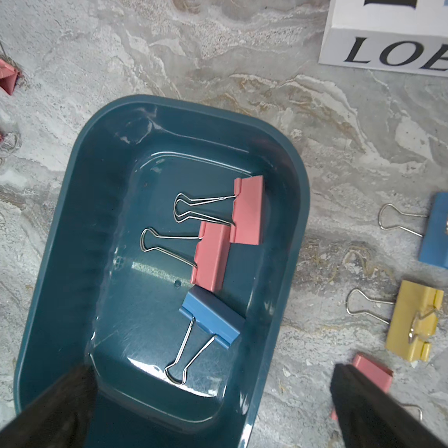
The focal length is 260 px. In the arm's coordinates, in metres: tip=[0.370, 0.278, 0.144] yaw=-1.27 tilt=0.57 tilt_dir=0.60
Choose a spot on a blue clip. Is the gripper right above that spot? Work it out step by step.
Blue clip: pixel (210, 318)
Spot straight below the gripper: (245, 307)
Offset right in the picture ≈ -0.026 m
Offset up in the picture ≈ -0.008 m
Picture right, in the arm's axes = (cos(yaw), sin(yaw)) = (cos(-1.27), sin(-1.27)) = (0.296, -0.955)
Picture up, in the arm's axes = (-sin(yaw), cos(yaw)) = (0.955, 0.296)
Move = offset right · picture right + offset up · picture up = -0.026 · (0.296, -0.955) + (-0.008) · (0.955, 0.296) = (-0.015, 0.022) m
New position = tip + move = (0.370, 0.278) + (-0.015, 0.022) = (0.355, 0.300) m
Length of the move = √((-0.015)² + 0.022²) = 0.027 m
Lined up (within 0.02 m)? 0.027 ≥ 0.02, so no
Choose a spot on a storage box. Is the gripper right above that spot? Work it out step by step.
Storage box: pixel (47, 283)
Spot straight below the gripper: (245, 307)
Offset right in the picture ≈ -0.136 m
Offset up in the picture ≈ 0.021 m
Picture right, in the arm's axes = (cos(yaw), sin(yaw)) = (cos(-1.27), sin(-1.27)) = (0.296, -0.955)
Picture up, in the arm's axes = (-sin(yaw), cos(yaw)) = (0.955, 0.296)
Move = offset right · picture right + offset up · picture up = -0.136 · (0.296, -0.955) + 0.021 · (0.955, 0.296) = (-0.020, 0.136) m
New position = tip + move = (0.370, 0.278) + (-0.020, 0.136) = (0.350, 0.414) m
Length of the move = √((-0.020)² + 0.136²) = 0.137 m
Lined up (within 0.02 m)? 0.137 ≥ 0.02, so no
